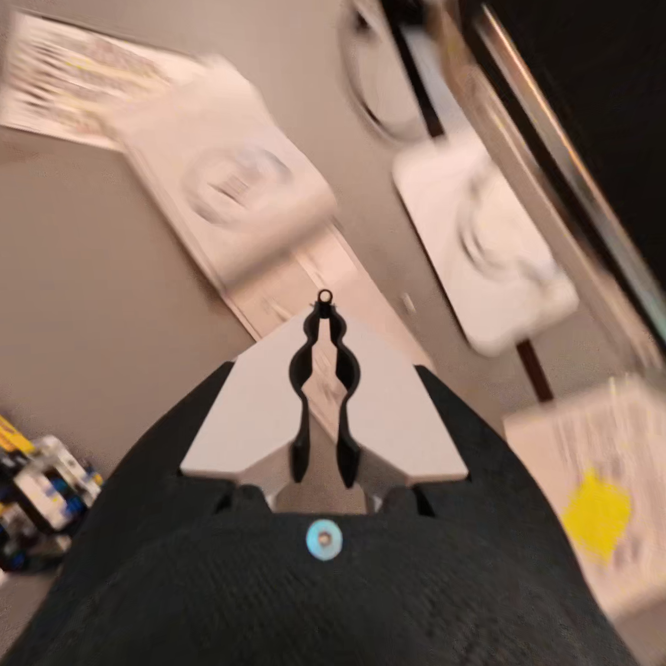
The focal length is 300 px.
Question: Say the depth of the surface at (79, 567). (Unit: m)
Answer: 0.049 metres

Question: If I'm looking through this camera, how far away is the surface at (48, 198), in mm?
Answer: 238 millimetres

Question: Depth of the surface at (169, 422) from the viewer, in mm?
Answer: 74 millimetres

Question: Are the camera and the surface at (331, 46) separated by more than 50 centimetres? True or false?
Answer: false

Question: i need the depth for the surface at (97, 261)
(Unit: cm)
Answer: 24.4 centimetres

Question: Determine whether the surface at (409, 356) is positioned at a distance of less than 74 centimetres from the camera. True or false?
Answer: true

